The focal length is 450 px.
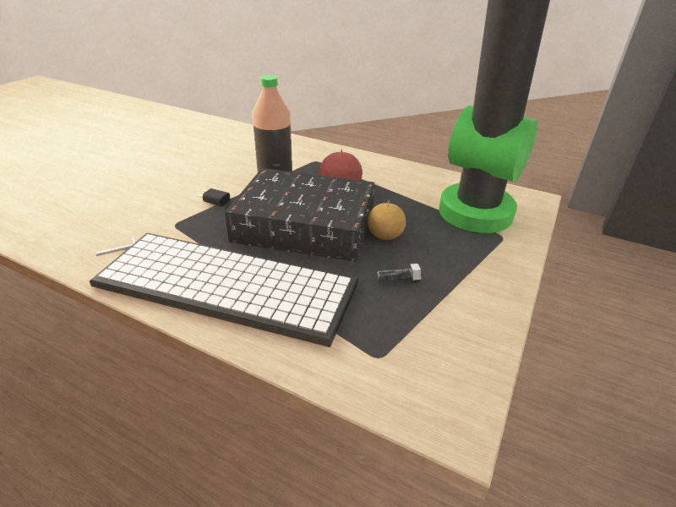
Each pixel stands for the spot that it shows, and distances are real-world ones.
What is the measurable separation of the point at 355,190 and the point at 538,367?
3.575 ft

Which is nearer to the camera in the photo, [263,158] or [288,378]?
[288,378]

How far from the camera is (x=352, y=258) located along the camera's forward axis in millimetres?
700

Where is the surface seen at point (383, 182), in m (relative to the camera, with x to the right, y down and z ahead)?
(0.093, -0.147, 0.926)

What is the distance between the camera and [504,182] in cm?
75.5

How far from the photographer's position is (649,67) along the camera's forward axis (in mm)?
1904

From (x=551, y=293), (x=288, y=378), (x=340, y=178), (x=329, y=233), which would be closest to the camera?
(x=288, y=378)

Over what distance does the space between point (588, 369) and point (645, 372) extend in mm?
187

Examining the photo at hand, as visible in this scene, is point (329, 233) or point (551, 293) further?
point (551, 293)

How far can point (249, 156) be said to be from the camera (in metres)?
1.010

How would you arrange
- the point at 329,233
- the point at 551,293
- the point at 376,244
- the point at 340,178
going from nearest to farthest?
1. the point at 329,233
2. the point at 376,244
3. the point at 340,178
4. the point at 551,293

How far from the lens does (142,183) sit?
2.937 feet

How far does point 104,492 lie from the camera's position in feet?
3.748

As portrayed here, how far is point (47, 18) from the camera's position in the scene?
89.62 inches

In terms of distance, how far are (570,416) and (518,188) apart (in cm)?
83.2

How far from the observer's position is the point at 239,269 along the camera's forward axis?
652 millimetres

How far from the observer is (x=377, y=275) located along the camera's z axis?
655mm

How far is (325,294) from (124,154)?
666 mm

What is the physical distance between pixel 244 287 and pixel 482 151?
42.4 centimetres

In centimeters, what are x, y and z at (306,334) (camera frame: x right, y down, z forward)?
(-3.9, 10.0, 55.8)

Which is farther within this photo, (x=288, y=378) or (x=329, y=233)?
(x=329, y=233)

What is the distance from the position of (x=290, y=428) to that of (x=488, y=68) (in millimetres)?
1075

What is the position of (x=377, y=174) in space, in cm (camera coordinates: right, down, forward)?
(8.4, -16.8, 95.4)
